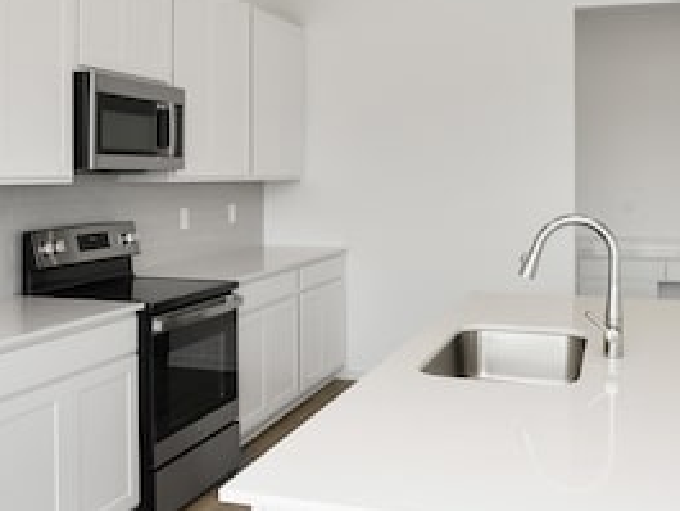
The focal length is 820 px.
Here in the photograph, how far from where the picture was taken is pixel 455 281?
505 centimetres

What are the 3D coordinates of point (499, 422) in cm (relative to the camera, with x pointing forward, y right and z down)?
(166, 32, 32)

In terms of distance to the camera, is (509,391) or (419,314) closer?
(509,391)

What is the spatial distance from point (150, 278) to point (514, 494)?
2752mm

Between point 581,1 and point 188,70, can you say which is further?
point 581,1

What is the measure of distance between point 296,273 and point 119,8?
1.80 m

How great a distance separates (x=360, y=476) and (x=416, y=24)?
13.1ft

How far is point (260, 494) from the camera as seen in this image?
1.35m

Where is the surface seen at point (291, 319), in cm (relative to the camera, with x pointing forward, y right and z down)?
(449, -26, 33)

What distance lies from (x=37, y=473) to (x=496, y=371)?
1.44m

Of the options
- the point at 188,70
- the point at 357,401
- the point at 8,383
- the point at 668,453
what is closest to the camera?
the point at 668,453

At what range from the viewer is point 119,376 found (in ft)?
9.81

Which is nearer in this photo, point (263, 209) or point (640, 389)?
point (640, 389)

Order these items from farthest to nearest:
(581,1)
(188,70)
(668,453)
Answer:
(581,1) > (188,70) > (668,453)

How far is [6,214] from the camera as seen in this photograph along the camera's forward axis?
3151 mm

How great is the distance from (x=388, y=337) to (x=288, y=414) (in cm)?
87

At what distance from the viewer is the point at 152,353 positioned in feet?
10.1

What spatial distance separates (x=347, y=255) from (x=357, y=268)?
0.34ft

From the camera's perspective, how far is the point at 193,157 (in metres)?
3.96

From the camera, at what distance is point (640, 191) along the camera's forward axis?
603cm

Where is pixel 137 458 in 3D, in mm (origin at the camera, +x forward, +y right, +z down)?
(3161, -747, 735)

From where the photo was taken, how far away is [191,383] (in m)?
3.37

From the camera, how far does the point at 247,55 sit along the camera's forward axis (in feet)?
14.5
